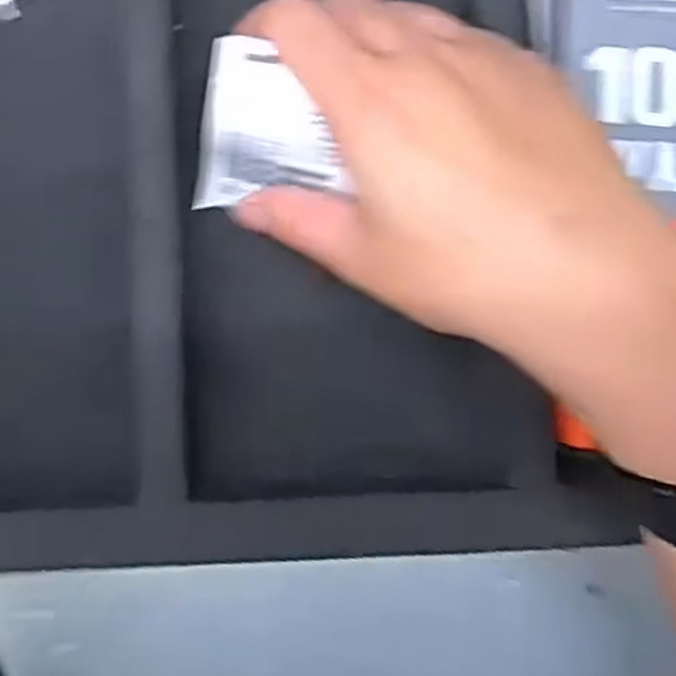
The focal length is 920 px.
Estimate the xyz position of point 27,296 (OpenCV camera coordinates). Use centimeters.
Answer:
(-10.9, -1.4, 31.5)

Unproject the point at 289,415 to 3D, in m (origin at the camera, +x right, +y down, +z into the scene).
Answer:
(-0.017, 0.024, 0.306)

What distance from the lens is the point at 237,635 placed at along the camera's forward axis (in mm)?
386

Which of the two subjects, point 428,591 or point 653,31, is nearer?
point 653,31

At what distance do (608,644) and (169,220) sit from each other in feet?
0.844

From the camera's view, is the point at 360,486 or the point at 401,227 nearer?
the point at 401,227

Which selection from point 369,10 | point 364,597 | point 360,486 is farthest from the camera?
point 364,597

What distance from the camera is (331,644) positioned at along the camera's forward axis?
39.9 cm

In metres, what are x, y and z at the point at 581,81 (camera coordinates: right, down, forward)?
(0.081, -0.087, 0.313)

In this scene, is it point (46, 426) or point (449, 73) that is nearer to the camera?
point (449, 73)

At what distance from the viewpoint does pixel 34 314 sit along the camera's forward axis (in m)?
0.315

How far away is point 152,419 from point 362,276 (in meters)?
0.084

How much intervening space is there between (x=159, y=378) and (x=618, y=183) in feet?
0.485

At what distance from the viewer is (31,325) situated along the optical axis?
1.032 ft

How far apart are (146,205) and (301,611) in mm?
188

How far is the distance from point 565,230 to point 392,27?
0.262ft

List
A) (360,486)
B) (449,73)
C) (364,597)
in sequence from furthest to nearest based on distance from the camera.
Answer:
(364,597) → (360,486) → (449,73)

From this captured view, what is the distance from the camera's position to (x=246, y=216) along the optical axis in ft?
0.972

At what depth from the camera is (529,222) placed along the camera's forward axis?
23.9 cm

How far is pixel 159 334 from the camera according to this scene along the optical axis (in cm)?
29.4

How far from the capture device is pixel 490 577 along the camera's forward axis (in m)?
0.410

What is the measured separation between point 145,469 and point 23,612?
13.7 centimetres

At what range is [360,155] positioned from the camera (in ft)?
0.831
